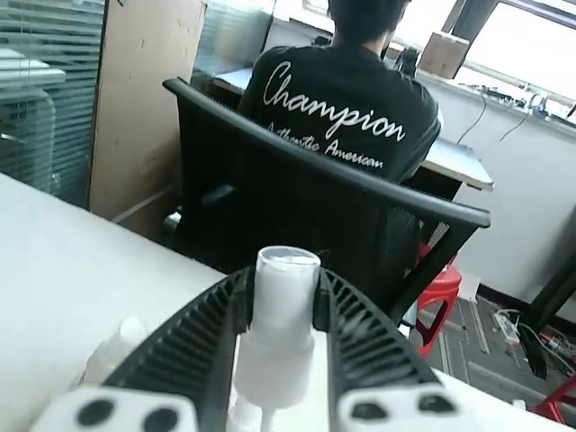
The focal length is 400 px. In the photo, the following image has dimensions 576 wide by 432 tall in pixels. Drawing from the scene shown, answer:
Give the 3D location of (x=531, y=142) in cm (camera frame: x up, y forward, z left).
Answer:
(33.2, 183.2, -106.5)

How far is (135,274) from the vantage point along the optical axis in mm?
477

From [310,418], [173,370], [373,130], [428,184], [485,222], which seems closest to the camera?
[173,370]

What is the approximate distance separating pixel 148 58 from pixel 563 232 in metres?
1.928

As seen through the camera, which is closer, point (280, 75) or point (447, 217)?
point (447, 217)

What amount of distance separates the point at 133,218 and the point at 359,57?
0.968 meters

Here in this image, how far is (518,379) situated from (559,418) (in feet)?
0.816

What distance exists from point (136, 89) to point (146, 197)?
0.426 meters

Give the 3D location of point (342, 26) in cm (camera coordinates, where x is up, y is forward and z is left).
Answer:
(37.8, 81.1, -9.5)

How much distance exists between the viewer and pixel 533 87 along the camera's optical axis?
1917 mm

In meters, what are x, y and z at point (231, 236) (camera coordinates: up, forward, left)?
(-0.033, 0.671, 0.104)

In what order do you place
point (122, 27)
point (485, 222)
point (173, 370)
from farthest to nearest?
point (122, 27), point (485, 222), point (173, 370)

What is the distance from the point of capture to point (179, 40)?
129.9 centimetres

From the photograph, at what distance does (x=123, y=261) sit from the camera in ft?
1.607

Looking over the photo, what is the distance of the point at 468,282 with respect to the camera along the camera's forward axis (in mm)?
2126

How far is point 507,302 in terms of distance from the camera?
6.962 ft

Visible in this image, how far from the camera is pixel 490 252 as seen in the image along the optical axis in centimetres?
205.1

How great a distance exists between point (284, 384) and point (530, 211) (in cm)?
211.6

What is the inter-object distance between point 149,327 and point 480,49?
2.042m

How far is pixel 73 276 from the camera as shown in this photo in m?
0.444

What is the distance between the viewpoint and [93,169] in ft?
3.702

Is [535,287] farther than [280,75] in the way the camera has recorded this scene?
Yes

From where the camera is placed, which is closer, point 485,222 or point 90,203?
point 485,222
